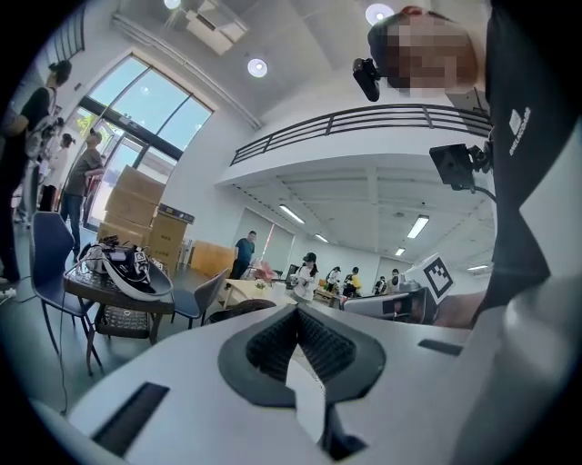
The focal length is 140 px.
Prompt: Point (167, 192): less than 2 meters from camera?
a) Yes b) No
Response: b

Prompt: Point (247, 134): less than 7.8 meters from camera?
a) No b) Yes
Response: b

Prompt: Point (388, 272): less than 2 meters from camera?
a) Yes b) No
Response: b

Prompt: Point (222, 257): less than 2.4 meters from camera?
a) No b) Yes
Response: a

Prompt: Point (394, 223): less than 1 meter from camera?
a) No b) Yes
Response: a

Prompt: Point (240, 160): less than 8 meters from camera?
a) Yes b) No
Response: a

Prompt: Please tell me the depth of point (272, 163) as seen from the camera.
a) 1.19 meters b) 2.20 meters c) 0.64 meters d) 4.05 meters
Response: b

